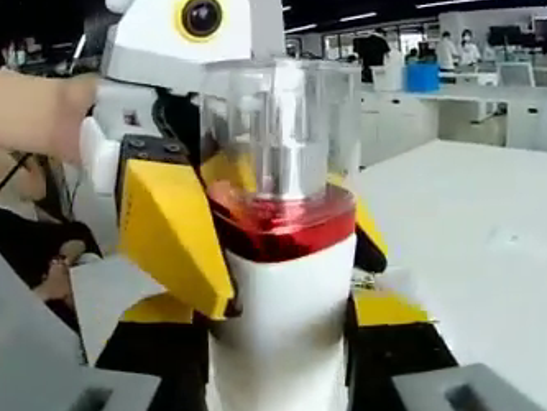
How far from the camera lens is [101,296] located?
0.47 metres

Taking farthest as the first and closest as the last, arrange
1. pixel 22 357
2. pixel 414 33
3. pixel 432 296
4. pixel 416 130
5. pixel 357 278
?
pixel 414 33 → pixel 416 130 → pixel 357 278 → pixel 432 296 → pixel 22 357

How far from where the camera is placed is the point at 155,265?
0.291ft

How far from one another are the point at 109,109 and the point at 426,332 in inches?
5.36

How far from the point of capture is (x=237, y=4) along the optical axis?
0.519 ft

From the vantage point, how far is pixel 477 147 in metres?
0.97

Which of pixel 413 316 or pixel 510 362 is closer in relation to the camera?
pixel 413 316

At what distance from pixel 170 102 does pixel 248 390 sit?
0.14m

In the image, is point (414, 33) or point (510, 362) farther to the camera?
point (414, 33)

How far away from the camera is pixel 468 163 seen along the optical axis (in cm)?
83.9

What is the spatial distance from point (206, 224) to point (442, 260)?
0.47 m

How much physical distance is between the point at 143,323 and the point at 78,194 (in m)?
2.00

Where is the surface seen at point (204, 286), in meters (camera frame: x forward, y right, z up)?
(0.075, -0.015, -0.018)

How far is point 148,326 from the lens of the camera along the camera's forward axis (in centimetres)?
8.5

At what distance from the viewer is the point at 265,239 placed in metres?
0.08

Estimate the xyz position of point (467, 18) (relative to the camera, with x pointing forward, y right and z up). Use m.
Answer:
(4.336, 3.170, 2.860)

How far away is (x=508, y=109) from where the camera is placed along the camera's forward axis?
1.85 meters

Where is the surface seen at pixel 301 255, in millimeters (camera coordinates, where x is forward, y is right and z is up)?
(86, 7, -13)

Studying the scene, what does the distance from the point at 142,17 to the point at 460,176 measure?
2.663 ft

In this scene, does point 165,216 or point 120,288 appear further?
point 120,288

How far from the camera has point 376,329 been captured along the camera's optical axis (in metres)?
0.09

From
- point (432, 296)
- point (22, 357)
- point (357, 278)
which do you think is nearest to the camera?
point (22, 357)

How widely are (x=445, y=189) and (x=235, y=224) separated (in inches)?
29.00
